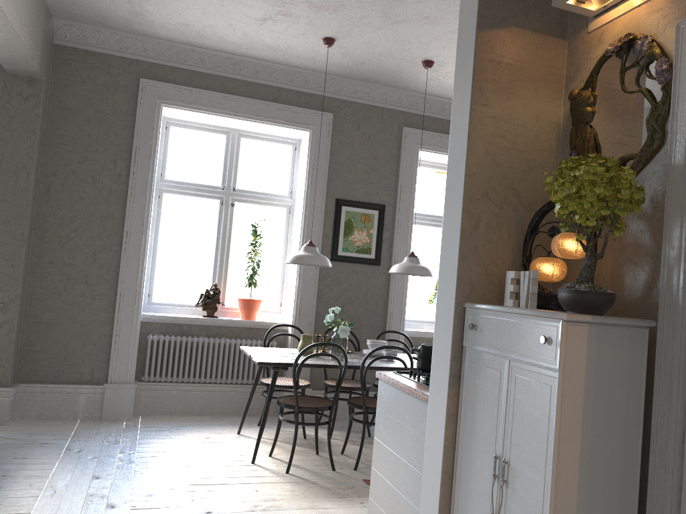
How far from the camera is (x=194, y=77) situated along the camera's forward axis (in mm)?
5385

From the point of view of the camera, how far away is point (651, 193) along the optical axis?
2115 millimetres

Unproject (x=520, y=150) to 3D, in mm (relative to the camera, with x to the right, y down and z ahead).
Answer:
(655, -459, 2566)

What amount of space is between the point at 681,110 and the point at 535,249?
2.73 feet

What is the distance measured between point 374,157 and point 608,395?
436cm

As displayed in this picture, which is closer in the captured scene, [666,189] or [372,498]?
[666,189]

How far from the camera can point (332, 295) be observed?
19.0 feet

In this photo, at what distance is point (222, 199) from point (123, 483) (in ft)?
9.69

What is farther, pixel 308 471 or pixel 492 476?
pixel 308 471

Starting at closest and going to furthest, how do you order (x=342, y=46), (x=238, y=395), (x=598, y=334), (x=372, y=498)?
(x=598, y=334) < (x=372, y=498) < (x=342, y=46) < (x=238, y=395)

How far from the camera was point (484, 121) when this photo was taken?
8.23ft

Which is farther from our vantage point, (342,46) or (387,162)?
(387,162)

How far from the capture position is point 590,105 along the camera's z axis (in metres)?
2.45

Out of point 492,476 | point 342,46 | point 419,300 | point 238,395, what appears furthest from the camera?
point 419,300

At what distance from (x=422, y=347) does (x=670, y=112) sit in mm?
1718

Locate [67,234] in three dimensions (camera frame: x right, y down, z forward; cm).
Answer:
(-255, -19, 501)

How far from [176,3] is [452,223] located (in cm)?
313

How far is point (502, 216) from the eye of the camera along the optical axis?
2.53m

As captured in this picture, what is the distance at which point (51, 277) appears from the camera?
196 inches

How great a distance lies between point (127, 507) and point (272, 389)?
4.33 ft

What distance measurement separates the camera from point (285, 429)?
5.26m

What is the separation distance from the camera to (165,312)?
18.4ft

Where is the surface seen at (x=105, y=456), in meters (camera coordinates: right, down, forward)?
(-1.82, 1.38, 4.10)
